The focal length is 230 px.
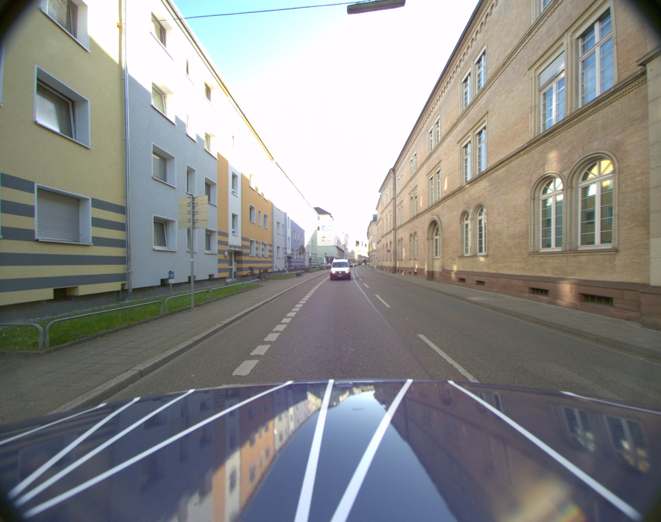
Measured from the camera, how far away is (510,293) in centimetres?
974

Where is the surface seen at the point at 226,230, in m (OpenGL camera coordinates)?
(-6.59, 2.05, -14.48)

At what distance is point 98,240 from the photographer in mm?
6922

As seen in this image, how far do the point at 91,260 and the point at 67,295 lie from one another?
1.07 metres

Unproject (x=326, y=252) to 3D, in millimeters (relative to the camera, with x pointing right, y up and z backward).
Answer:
(-1395, 3281, -66272)

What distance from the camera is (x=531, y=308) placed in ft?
26.2

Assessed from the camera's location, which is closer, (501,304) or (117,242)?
(117,242)

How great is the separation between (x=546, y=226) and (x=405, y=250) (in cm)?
1816

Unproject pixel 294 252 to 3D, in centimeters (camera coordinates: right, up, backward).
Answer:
(-523, 146, -3214)

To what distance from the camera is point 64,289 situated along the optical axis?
238 inches

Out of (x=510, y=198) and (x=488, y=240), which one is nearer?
(x=510, y=198)

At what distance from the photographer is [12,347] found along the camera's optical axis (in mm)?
4092

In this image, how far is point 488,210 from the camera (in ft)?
37.0

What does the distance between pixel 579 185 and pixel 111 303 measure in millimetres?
15145

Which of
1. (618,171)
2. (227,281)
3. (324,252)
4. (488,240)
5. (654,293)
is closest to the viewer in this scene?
(654,293)

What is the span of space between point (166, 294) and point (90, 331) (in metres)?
5.58

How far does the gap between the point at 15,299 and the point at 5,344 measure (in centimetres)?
161

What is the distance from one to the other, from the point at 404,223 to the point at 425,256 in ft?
24.1

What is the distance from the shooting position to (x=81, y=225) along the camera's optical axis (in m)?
6.54

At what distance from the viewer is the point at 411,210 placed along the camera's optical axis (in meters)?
24.6

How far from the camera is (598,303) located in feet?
21.5

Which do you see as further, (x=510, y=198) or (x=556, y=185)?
(x=510, y=198)

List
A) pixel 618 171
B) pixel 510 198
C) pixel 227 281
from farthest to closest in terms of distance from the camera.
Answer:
pixel 227 281
pixel 510 198
pixel 618 171
